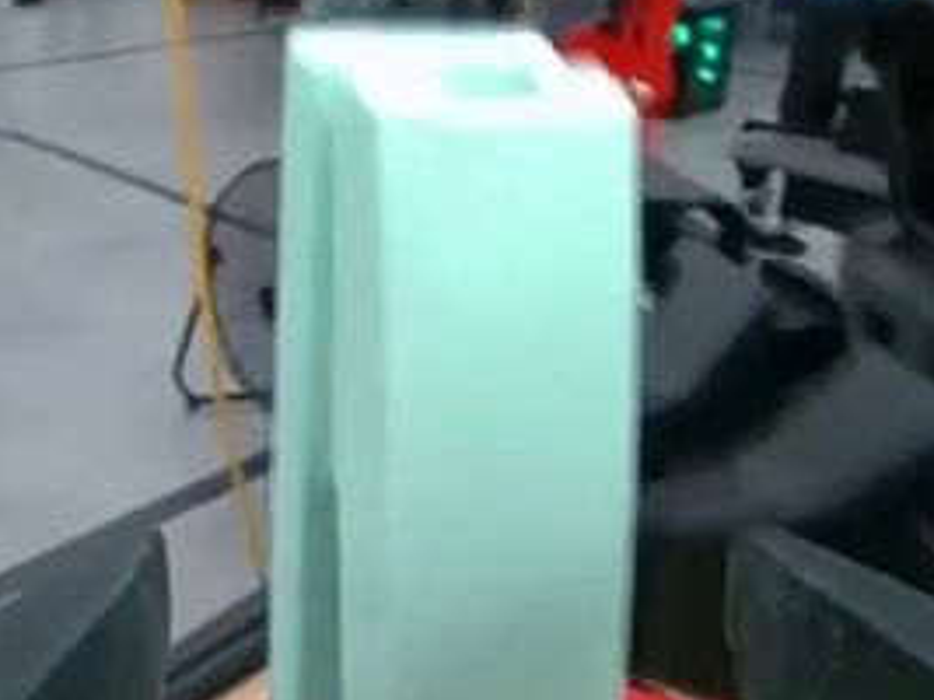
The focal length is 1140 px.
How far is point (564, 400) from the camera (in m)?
0.115
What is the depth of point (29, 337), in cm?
298.9
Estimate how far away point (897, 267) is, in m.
0.187
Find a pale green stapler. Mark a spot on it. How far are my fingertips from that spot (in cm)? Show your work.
Where the fingertips would meet: pixel (443, 566), depth ≈ 11.0 cm
Pale green stapler: pixel (453, 460), depth ≈ 11.4 cm
Ahead = object depth - fingertip depth = 11.4 - 11.0 = 0.4 cm
Right of the fingertips ≈ 0.1 cm
Down from the fingertips ≈ -1.0 cm
Total distance = sqrt(ahead^2 + right^2 + down^2) = sqrt(0.4^2 + 0.1^2 + (-1.0)^2) = 1.1 cm
